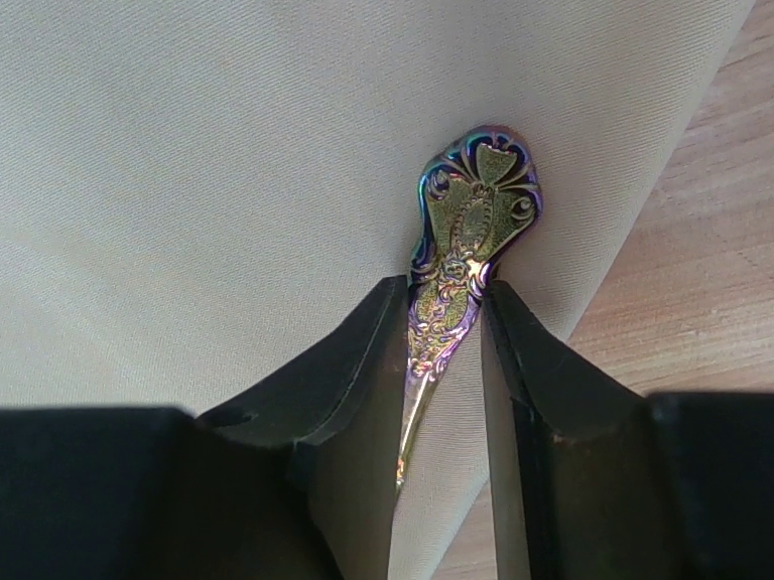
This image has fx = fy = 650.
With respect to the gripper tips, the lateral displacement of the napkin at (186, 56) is 5 cm to the left.
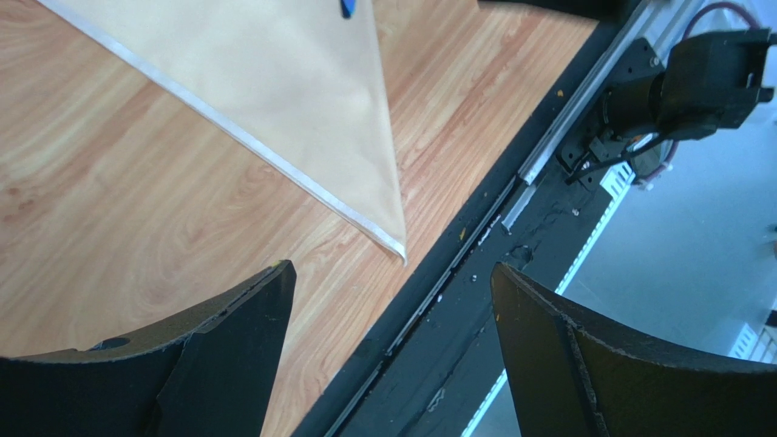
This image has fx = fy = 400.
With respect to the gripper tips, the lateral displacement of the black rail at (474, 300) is 8 cm to the right.
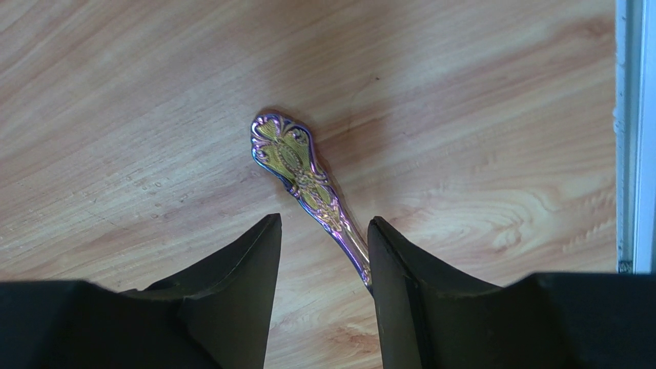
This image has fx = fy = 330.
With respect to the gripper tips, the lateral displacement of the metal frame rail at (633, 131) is 13 cm to the right.
